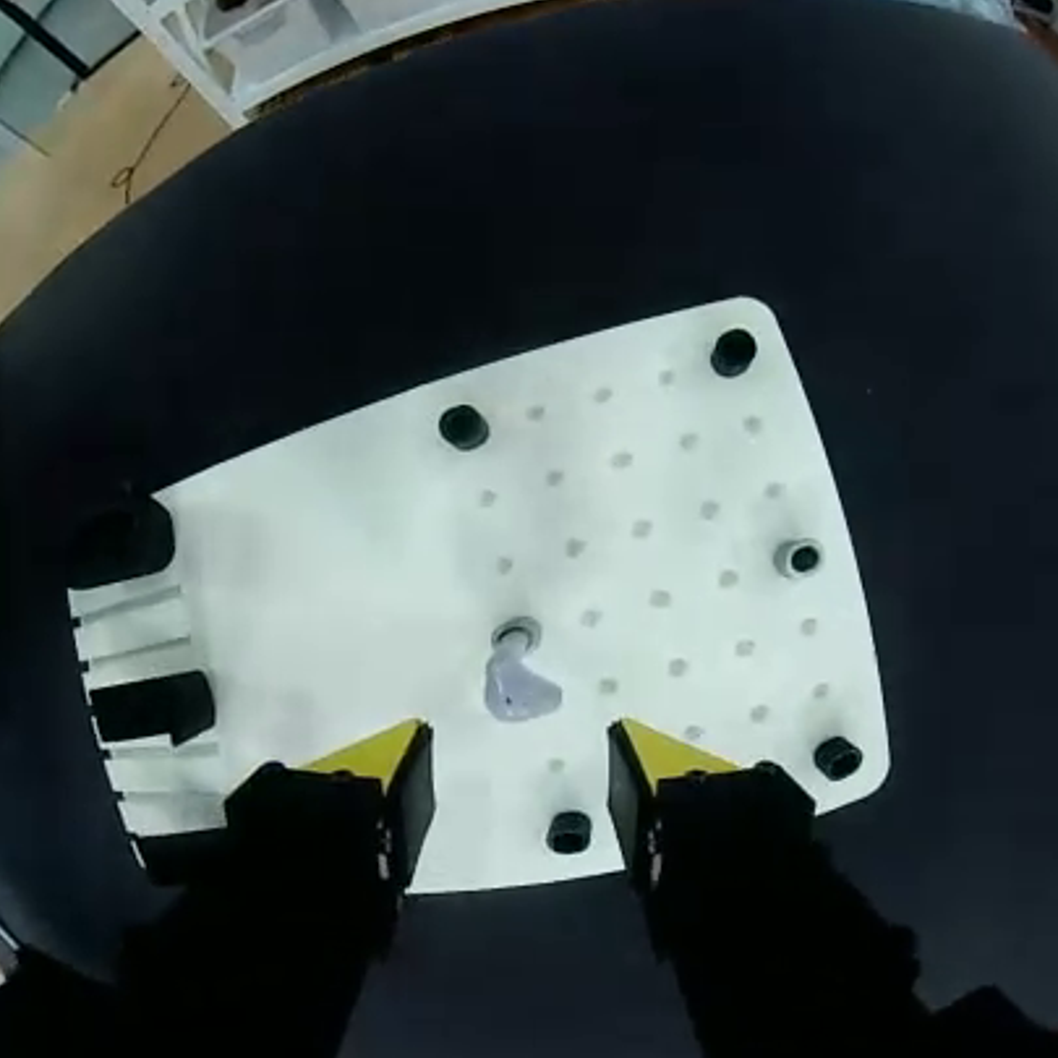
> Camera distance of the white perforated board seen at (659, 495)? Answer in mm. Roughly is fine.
151 mm
